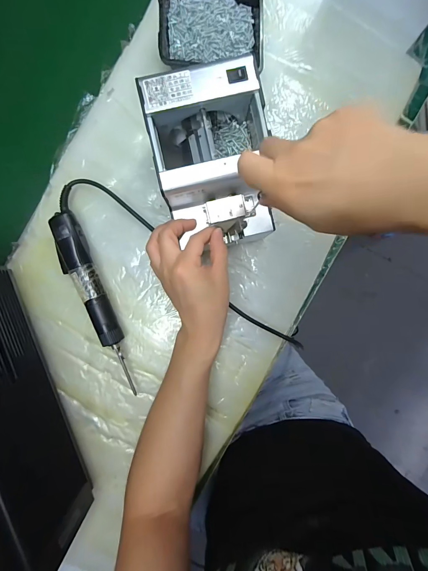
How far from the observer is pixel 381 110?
443 millimetres

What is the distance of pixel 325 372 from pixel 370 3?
1332mm

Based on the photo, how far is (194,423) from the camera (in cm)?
35.1

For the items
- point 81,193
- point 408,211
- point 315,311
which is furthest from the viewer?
point 315,311

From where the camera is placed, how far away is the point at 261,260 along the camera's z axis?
446 mm

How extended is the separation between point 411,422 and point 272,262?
4.187 feet

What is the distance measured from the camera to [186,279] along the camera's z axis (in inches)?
12.32

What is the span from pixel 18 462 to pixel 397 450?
58.70 inches

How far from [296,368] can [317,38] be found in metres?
0.572

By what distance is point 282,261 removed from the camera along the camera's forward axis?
44.6 centimetres

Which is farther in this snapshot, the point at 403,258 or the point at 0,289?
the point at 403,258

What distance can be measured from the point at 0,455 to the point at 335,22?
0.721m

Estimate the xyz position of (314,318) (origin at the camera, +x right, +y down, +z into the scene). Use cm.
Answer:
(49.0, 16.3, 142.7)

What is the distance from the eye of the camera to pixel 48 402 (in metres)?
0.394

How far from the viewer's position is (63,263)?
1.373 feet

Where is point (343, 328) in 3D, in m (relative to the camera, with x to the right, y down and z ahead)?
(0.612, 0.203, 1.378)

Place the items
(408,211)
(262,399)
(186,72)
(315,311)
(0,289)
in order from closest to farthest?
(408,211) → (186,72) → (0,289) → (262,399) → (315,311)

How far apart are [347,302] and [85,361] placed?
3.987 ft

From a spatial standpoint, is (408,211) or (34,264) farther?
(34,264)

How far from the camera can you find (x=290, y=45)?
1.464 feet

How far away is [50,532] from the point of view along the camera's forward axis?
1.068 feet

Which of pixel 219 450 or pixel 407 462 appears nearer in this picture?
pixel 219 450

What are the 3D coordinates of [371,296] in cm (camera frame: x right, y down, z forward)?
(69.9, 4.9, 129.9)
